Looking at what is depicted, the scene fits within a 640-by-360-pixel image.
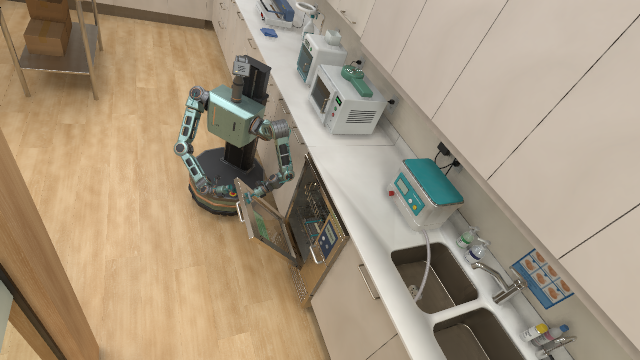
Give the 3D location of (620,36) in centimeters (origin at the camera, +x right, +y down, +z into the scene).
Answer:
(81.1, -38.7, 87.7)

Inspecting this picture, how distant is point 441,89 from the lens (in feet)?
4.640

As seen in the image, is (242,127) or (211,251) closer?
(242,127)

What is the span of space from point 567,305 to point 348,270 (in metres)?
0.917

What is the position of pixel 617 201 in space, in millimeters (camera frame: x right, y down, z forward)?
(822, 59, 898)

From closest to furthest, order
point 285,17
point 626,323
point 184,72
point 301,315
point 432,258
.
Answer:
point 626,323 < point 432,258 < point 301,315 < point 285,17 < point 184,72

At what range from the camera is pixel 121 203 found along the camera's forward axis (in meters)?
2.312

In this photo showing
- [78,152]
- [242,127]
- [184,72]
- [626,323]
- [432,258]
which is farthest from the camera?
[184,72]

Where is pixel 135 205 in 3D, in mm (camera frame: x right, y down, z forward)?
(-1325, 183, 2334)

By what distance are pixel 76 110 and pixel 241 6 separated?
68.94 inches

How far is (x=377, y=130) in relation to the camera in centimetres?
227.4

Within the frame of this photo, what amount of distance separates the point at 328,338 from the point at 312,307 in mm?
357

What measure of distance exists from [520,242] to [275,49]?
2232 millimetres

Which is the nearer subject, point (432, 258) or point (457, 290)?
point (457, 290)

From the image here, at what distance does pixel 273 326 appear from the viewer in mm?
2033

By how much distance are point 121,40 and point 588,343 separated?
4.748 metres

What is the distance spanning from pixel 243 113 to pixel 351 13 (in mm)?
902

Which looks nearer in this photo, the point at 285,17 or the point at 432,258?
the point at 432,258

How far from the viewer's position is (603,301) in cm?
93.9

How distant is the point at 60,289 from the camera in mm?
1103

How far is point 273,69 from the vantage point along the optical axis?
2442 millimetres

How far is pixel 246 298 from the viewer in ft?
6.907

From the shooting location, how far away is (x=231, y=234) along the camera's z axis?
2.404 meters
